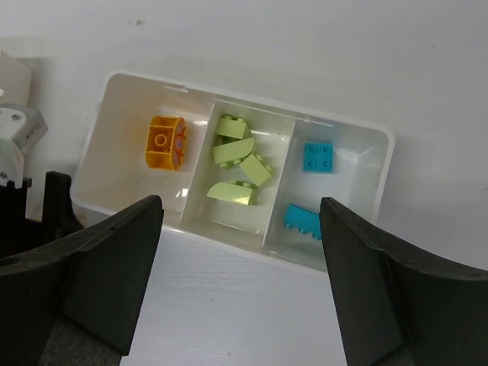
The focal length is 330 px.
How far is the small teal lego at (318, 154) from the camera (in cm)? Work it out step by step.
Actual size ≈ 3.2 cm
Edges: (318, 142), (318, 172)
Size in pixels = 172 − 142 = 30 px
Distance = focal length × actual size ÷ size in pixels = 330 × 3.2 ÷ 30 = 35.2 cm
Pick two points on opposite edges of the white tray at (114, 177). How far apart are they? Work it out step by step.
Actual size ≈ 28.6 cm
Edges: (88, 136), (379, 206)
Size in pixels = √((379 − 88)² + (206 − 136)²) = 299 px
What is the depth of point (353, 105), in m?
0.384
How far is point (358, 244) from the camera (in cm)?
9.5
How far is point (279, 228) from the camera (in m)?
0.373
